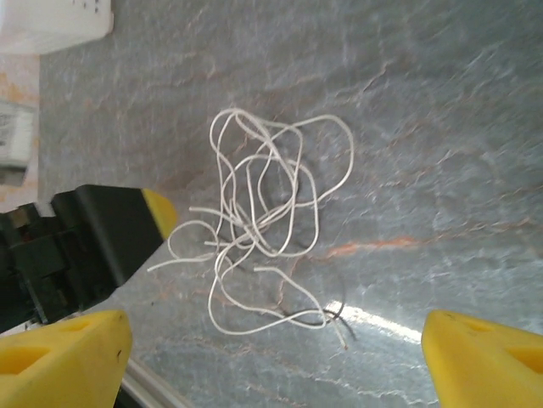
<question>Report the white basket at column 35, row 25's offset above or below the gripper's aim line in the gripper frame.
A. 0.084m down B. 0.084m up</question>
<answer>B. 0.084m up</answer>
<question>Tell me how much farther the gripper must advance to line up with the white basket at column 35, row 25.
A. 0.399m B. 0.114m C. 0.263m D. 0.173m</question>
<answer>C. 0.263m</answer>
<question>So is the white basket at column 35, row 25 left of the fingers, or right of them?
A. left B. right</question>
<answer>A. left</answer>
